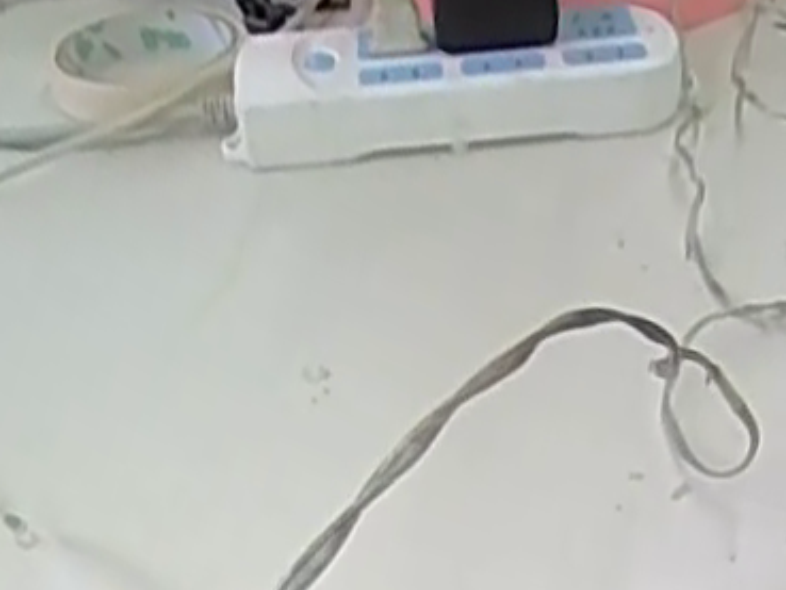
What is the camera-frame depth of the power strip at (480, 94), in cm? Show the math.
Opposite edges: (233, 102), (680, 65)
Actual span across the view ≈ 18.9 cm
Span in the image = sqrt((680 - 233)^2 + (102 - 65)^2) = 449 px
Focal length ≈ 1380 px
Depth = focal length * actual span / span in the image = 1380 * 18.9 / 449 = 58.1 cm
